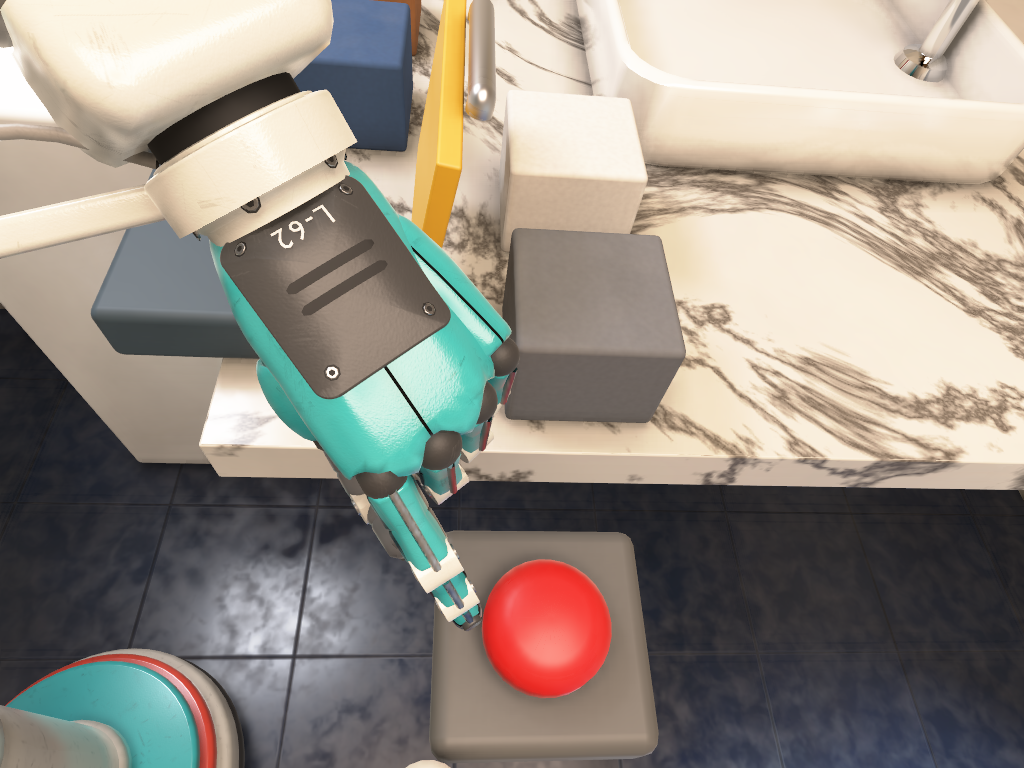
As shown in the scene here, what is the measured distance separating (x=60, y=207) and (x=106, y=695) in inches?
44.16

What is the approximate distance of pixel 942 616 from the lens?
1348mm

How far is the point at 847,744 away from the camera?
46.98 inches

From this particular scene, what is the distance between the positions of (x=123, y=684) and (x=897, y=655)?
4.673 feet

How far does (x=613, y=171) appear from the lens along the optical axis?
496 millimetres

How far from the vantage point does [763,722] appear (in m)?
1.20

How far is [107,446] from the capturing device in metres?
1.38

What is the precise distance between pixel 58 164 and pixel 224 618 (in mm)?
848

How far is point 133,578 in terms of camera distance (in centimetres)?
123.5

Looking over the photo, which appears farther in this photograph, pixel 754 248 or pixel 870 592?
pixel 870 592

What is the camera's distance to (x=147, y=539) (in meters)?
1.28

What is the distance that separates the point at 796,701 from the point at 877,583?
1.104 feet

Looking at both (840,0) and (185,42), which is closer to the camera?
(185,42)

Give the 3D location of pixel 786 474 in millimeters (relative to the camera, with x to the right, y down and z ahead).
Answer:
(214, 71, 496)

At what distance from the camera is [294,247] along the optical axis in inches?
5.07

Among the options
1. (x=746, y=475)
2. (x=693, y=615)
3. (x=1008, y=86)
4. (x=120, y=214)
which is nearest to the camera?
(x=120, y=214)

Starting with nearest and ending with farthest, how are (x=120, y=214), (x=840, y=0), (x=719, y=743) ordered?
(x=120, y=214)
(x=840, y=0)
(x=719, y=743)

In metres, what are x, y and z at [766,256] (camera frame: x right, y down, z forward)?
(0.237, -0.119, 0.591)

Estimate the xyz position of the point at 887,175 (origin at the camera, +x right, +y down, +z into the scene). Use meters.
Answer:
(0.394, -0.219, 0.666)

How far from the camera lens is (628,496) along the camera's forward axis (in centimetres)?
143.3

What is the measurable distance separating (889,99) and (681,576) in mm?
1005

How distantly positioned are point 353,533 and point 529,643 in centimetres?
108.1

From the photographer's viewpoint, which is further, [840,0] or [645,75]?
[840,0]
